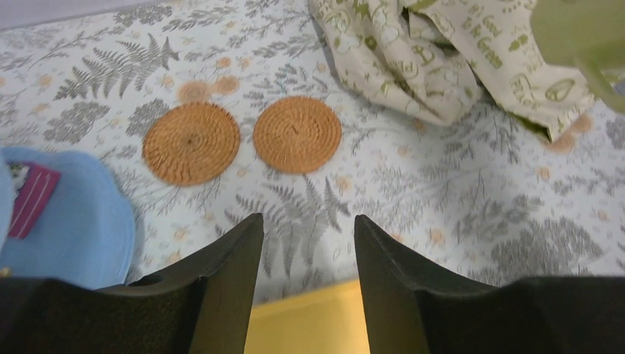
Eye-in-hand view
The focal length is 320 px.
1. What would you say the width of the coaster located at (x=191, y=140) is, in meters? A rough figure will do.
In reality, the coaster located at (x=191, y=140) is 0.10 m wide.
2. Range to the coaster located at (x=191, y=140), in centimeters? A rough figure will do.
Along the camera's viewing axis, the coaster located at (x=191, y=140) is 35 cm out.
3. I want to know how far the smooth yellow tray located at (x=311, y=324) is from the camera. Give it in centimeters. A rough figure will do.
Looking through the camera, the smooth yellow tray located at (x=311, y=324) is about 27 cm away.
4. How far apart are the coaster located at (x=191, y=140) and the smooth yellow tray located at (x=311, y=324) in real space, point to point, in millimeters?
The real-world distance between the coaster located at (x=191, y=140) and the smooth yellow tray located at (x=311, y=324) is approximately 230 mm.
